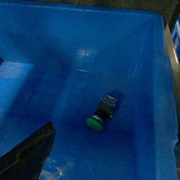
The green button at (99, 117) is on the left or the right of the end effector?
I'm going with left.
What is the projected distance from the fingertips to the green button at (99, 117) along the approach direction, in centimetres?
About 15.3cm, forward only.
